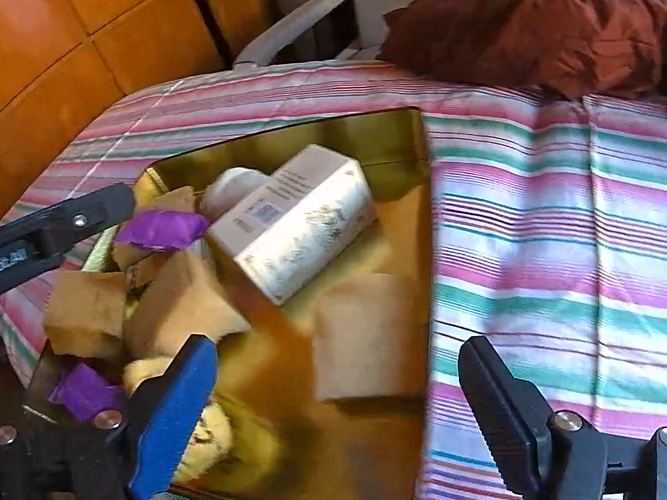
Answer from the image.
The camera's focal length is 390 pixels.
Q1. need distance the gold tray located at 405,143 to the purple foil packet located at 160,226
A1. 7.7 inches

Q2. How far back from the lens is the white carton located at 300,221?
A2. 9.3 inches

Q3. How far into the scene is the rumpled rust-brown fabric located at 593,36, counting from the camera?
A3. 10.1 inches

